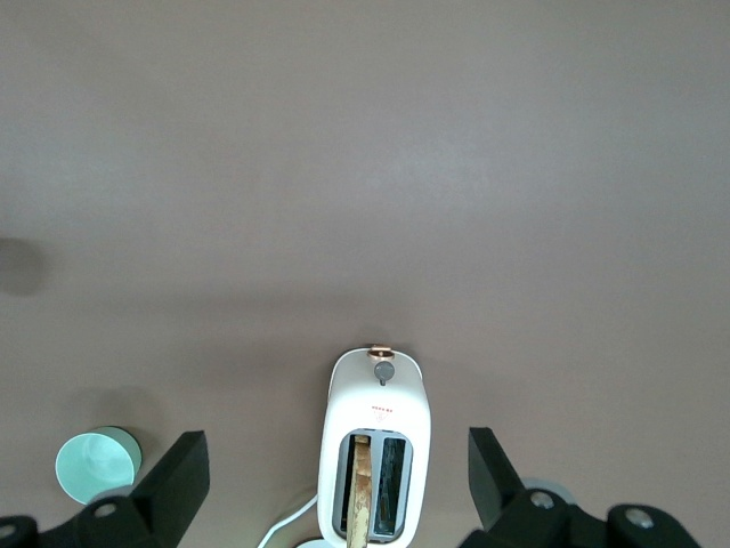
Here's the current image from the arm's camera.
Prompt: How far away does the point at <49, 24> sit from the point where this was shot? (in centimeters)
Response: 61.6 centimeters

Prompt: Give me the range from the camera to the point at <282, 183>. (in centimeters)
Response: 64.2 centimeters

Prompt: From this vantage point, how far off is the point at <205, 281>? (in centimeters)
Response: 66.7 centimeters

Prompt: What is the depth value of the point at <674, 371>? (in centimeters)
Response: 66.8 centimeters

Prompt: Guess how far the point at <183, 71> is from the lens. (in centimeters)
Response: 62.1 centimeters

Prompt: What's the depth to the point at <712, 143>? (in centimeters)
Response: 61.7 centimeters

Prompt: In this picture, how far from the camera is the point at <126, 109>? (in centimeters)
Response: 63.1 centimeters

